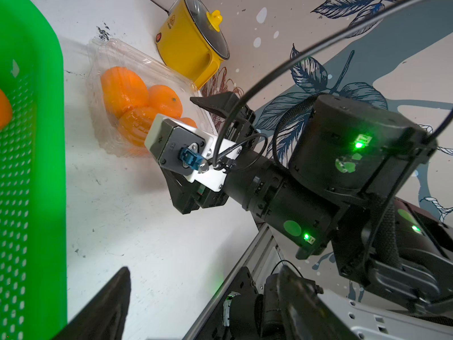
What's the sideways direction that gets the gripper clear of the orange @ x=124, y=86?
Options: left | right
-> right
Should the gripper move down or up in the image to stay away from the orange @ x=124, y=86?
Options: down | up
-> down
